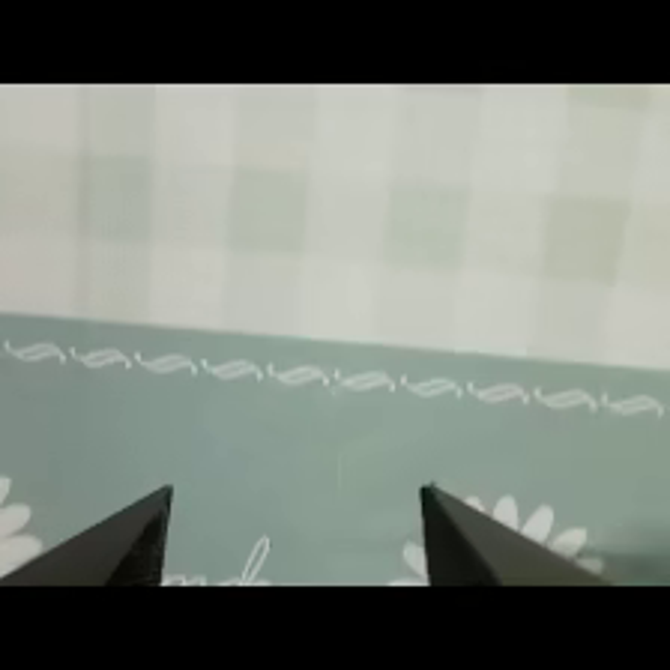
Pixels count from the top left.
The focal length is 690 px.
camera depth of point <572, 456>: 368 millimeters.
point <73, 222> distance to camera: 355 millimeters.
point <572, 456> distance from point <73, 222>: 291 millimeters.
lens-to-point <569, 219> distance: 346 millimeters.
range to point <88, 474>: 379 millimeters.
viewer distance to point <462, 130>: 339 millimeters.
